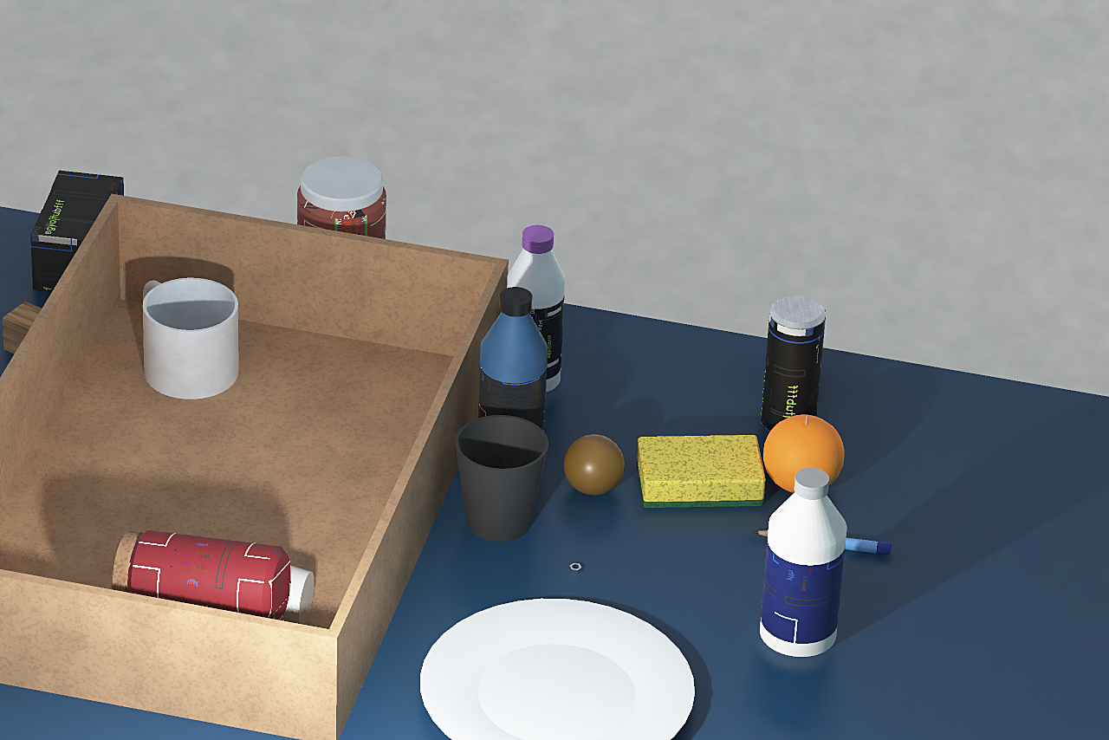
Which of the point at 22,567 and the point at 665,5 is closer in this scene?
the point at 22,567

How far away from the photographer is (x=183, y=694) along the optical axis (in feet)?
12.09

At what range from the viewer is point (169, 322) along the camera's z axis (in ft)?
13.54

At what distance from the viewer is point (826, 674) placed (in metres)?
3.78

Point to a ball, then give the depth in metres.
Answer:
(593, 464), 3.947 metres

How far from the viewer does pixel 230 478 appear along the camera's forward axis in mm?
3979

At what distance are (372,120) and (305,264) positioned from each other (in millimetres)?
1557

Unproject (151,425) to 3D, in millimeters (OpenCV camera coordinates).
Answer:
(-384, 53, 4042)

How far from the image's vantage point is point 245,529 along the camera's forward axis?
3917mm

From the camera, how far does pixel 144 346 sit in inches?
160.84

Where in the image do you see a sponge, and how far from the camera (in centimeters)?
(700, 471), 396.9 centimeters

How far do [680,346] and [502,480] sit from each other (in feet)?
1.26

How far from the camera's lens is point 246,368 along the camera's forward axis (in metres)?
4.12

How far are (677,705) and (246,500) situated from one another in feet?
1.61

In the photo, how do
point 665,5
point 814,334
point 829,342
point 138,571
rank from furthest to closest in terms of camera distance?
point 665,5, point 829,342, point 814,334, point 138,571

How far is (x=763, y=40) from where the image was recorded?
5.88 meters

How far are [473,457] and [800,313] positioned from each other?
0.34 meters

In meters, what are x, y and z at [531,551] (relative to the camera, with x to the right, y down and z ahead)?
(-0.021, 0.167, 3.911)

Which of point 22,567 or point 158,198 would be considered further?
point 158,198
